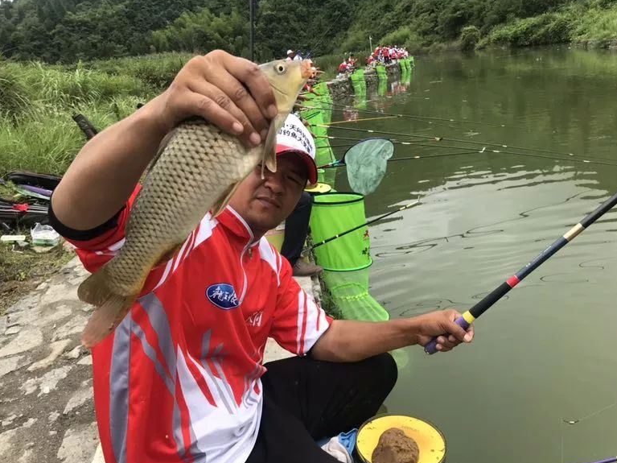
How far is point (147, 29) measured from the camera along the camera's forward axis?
5402 centimetres

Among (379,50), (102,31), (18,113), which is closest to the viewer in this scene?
(18,113)

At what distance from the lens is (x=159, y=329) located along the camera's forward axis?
5.31ft

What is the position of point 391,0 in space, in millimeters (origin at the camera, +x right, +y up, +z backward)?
(13345, 37184, -77566)

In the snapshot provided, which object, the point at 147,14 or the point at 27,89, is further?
the point at 147,14

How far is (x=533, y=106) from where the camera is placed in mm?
13640

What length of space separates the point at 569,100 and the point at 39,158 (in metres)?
13.7

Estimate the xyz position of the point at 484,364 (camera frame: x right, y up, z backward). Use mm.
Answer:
(1346, -1014, -3669)

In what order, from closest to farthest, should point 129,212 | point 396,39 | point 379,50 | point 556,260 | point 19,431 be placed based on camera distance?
point 129,212 → point 19,431 → point 556,260 → point 379,50 → point 396,39

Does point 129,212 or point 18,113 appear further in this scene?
point 18,113

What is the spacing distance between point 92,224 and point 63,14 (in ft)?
215

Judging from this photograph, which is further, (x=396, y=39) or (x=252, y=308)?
(x=396, y=39)

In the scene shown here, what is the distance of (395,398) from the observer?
3444 mm

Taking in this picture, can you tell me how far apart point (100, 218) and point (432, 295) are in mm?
3972

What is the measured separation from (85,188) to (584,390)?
345 centimetres

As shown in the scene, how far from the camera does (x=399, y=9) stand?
242 ft

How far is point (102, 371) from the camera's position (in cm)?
162

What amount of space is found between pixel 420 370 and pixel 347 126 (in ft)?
39.2

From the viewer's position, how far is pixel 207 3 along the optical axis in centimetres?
4995

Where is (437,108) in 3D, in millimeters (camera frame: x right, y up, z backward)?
(4366, 4175, -16326)

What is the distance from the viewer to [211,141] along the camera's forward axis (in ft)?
3.57

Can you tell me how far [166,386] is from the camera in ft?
5.47

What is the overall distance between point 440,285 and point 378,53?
102 ft
